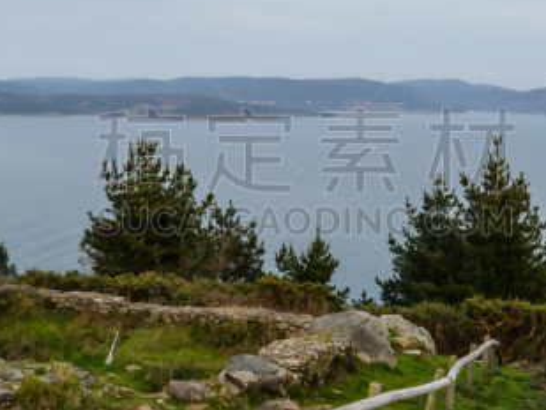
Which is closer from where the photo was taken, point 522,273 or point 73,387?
point 73,387

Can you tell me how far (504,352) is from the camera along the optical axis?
1377cm

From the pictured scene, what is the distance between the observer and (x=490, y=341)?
1102 centimetres

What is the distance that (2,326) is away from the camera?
1271 centimetres

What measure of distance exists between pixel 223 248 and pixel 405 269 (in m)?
8.38

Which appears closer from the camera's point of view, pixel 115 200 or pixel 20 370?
pixel 20 370

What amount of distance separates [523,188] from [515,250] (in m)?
2.44

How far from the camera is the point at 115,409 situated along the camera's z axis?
25.4 feet

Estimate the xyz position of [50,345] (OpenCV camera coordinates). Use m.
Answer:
(-3.67, 2.33, 11.34)

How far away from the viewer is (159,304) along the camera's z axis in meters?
14.0

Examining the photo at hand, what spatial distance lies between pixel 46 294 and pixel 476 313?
30.0 feet

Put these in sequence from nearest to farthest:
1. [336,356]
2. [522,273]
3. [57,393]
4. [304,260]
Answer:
[57,393], [336,356], [522,273], [304,260]

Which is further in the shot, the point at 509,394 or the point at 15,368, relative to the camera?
the point at 509,394

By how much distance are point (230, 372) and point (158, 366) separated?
3.93ft

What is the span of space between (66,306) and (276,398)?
6263mm

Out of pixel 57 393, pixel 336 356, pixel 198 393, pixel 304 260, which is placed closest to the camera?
pixel 57 393

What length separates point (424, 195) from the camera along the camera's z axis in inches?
1257

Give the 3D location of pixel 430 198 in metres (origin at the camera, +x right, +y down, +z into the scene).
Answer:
(7.68, -0.29, 31.84)

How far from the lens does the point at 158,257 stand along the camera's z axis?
24968 mm

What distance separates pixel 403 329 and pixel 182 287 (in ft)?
17.5

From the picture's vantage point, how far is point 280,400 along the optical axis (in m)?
8.60

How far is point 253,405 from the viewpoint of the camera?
8507mm

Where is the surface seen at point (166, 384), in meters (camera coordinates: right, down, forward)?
(-1.39, 2.38, 9.01)
